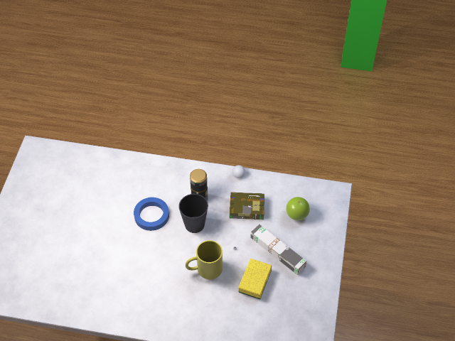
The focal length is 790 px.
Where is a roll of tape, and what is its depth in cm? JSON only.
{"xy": [156, 223], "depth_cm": 248.0}
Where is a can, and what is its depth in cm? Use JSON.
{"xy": [199, 182], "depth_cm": 244.2}
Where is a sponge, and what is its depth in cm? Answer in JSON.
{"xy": [254, 278], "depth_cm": 235.7}
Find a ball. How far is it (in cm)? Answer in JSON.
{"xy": [238, 171], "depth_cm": 257.8}
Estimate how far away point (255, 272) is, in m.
2.370
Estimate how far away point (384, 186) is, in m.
3.469
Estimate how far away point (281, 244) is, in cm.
242.1
